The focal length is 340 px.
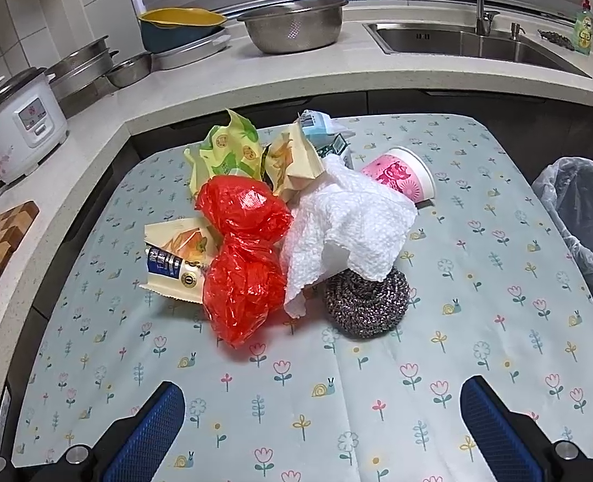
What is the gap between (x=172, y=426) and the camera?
95mm

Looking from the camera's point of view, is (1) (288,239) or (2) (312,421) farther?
(1) (288,239)

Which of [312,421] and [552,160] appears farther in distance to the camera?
[552,160]

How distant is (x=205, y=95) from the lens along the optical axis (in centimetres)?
61.1

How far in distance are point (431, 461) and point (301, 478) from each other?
0.332ft

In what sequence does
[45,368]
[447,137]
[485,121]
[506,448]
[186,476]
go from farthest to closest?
[485,121]
[447,137]
[45,368]
[186,476]
[506,448]

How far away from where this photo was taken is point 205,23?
3.015 feet

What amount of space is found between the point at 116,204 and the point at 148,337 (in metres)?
0.319

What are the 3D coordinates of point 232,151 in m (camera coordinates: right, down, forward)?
(-0.079, -0.111, 0.402)

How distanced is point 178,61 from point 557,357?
1078mm

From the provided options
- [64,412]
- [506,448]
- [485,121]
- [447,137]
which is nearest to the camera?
[506,448]

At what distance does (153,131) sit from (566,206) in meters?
0.816

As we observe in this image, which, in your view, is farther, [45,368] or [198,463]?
[45,368]

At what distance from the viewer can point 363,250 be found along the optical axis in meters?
0.245

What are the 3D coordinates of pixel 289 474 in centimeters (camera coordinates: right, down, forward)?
(-0.8, 17.7, 21.4)

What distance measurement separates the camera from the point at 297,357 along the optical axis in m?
0.284

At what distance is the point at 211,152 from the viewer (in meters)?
0.449

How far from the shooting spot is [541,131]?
1.999 feet

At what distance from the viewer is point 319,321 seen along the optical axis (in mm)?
305

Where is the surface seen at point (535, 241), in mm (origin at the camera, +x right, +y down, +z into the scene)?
(271, -8, 317)

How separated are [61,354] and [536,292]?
554mm

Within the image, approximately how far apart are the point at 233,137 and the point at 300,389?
300 millimetres

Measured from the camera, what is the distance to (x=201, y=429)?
252 mm
